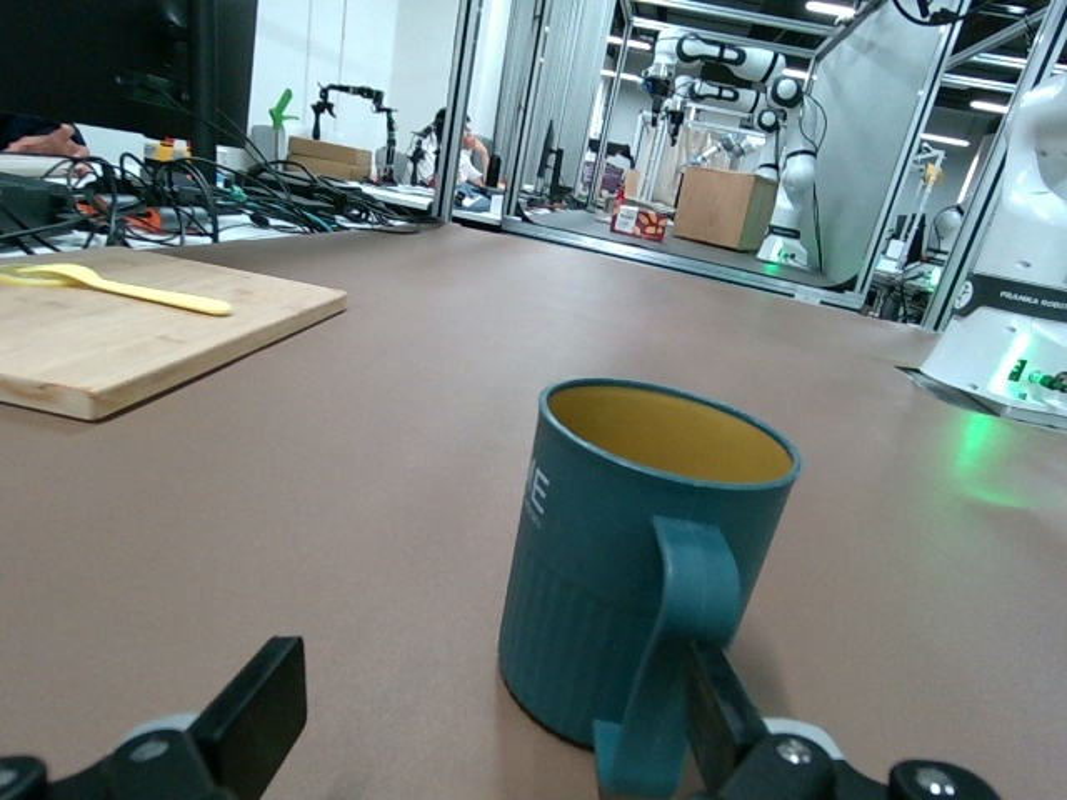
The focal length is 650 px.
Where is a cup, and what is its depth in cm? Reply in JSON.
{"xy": [657, 487], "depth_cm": 15.9}
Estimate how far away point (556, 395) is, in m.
0.19
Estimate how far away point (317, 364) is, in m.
0.47
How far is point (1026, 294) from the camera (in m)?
0.74
